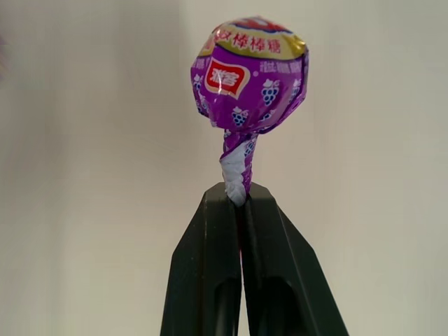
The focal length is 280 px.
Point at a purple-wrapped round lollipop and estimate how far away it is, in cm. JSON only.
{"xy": [249, 69], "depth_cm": 6.7}
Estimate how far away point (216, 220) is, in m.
0.071
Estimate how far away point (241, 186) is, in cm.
7.8
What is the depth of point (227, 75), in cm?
6.9
